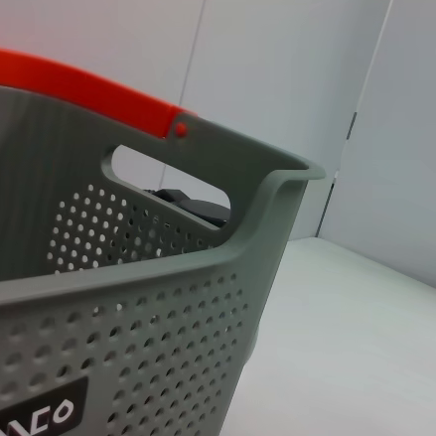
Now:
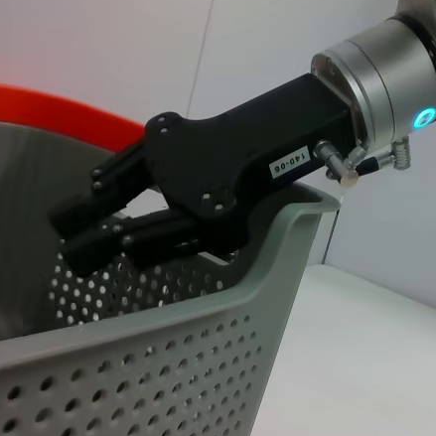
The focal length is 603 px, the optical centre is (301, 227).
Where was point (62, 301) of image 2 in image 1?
[59, 261]
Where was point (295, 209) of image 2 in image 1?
[280, 175]
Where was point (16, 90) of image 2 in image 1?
[17, 55]
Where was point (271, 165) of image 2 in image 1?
moved
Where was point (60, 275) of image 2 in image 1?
[57, 236]
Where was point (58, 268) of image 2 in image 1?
[55, 229]
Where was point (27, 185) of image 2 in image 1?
[26, 148]
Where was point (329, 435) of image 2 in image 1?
[313, 395]
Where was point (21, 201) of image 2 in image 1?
[21, 163]
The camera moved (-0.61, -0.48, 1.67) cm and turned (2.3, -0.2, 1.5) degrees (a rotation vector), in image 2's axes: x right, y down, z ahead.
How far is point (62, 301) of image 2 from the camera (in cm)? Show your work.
Match in image 1: (59, 261)
Lens distortion: small
Without the rotation = (59, 261) rotated by (-2.3, 0.2, -1.5) degrees = (62, 292)
Parallax in y = 292 - 301 = -9 px, too small to triangulate
Depth by eye: about 42.2 cm
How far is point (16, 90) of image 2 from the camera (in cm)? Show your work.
Match in image 1: (17, 55)
Lens distortion: small
Without the rotation = (17, 55) rotated by (-2.3, 0.2, -1.5) degrees = (18, 88)
Parallax in x = 18 - 16 = 2 px, too small to triangulate
Depth by eye: about 39.5 cm
